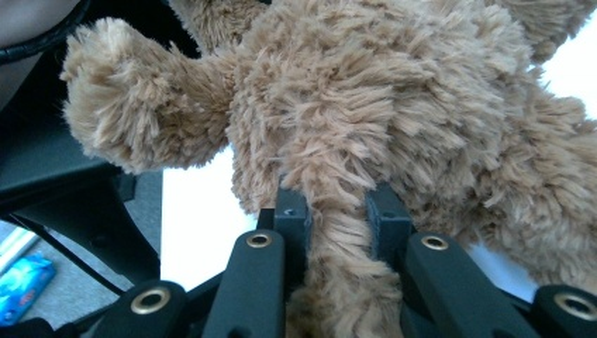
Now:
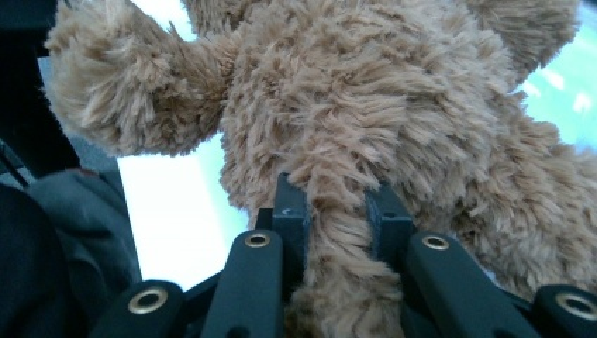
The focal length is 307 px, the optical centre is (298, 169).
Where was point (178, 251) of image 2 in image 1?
out of view
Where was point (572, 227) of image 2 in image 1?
out of view
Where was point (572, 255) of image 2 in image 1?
out of view
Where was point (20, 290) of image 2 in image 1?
out of view
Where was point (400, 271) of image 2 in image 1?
on the gripper
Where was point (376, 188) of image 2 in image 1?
moved
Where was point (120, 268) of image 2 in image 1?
out of view
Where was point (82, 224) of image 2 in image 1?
out of view
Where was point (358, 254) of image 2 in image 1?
moved
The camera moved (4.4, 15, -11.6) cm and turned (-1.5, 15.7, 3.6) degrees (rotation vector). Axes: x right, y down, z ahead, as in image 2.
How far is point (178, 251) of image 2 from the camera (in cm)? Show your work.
Same point in image 1: out of view, so can't triangulate
Estimated depth ~ 21.4 cm
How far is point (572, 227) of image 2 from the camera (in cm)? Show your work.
Same point in image 1: out of view, so can't triangulate
Estimated depth ~ 9.7 cm
